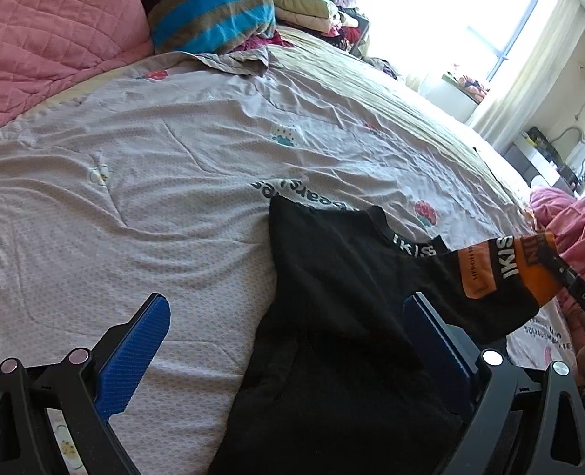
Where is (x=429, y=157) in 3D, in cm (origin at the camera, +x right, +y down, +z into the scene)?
(37.9, -21.6, 70.2)

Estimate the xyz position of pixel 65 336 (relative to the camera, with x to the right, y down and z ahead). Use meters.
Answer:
(-0.161, 0.075, 0.149)

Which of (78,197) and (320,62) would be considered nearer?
(78,197)

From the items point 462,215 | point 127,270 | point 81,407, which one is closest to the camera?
point 81,407

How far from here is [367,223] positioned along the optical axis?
1.208 feet

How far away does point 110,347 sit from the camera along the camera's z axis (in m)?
0.071

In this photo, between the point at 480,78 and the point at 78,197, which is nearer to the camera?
the point at 78,197

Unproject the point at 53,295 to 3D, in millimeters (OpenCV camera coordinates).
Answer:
(-184, 49, 162)

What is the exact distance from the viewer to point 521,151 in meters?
2.251

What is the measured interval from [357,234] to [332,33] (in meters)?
1.726

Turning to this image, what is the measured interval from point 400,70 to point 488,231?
7.941 feet

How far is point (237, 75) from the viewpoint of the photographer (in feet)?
1.770

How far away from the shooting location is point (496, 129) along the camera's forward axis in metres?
2.301

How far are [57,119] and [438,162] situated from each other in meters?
0.855

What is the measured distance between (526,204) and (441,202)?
33.70 inches

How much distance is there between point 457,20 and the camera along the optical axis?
72.06 inches

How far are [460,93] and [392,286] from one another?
9.608 ft

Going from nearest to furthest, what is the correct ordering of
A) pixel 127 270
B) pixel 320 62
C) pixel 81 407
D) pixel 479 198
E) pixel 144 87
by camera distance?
pixel 81 407 → pixel 127 270 → pixel 144 87 → pixel 479 198 → pixel 320 62

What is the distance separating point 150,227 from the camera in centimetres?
24.8

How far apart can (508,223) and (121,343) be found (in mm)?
887

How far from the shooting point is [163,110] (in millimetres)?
355

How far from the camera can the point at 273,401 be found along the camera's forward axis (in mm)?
171

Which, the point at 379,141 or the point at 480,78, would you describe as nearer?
the point at 379,141
